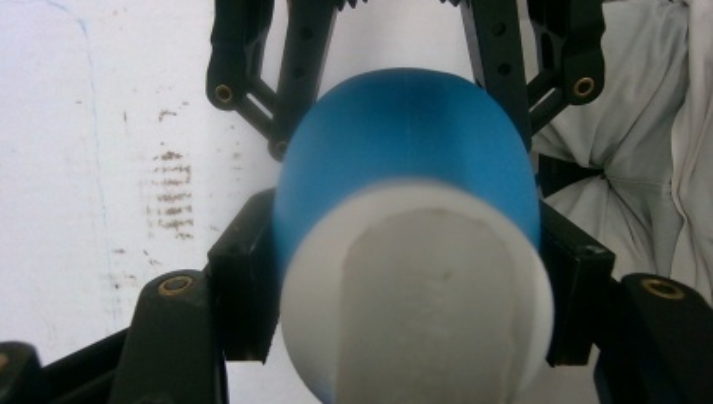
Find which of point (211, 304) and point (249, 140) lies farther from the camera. point (249, 140)
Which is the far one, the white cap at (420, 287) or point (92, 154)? point (92, 154)
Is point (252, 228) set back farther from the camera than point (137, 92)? no
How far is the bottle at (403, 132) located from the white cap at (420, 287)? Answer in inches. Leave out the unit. 1.1
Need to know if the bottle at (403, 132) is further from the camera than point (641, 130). no
